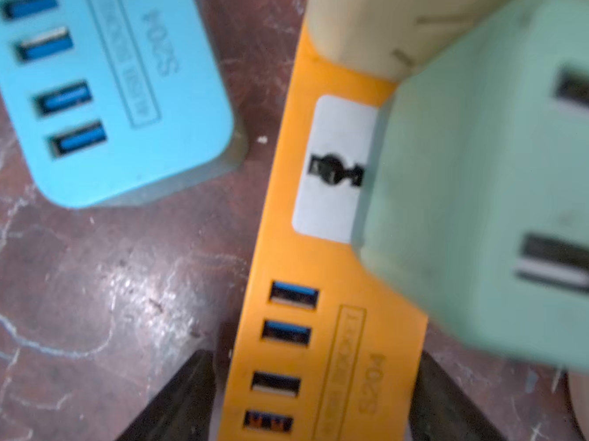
**Question:** How far is the orange socket strip seen at [331, 335] displaced vertically from the end effector's aim, in the end effector frame?
A: 0.02 m down
B: 0.02 m up
**Answer:** B: 0.02 m up

**Question:** sideways and vertical correction to aim the gripper at the green plug seen at [516, 201]?
A: 0.02 m right / 0.07 m down
B: 0.02 m left / 0.07 m down
C: 0.02 m right / 0.07 m up
D: 0.02 m left / 0.07 m up
**Answer:** C: 0.02 m right / 0.07 m up

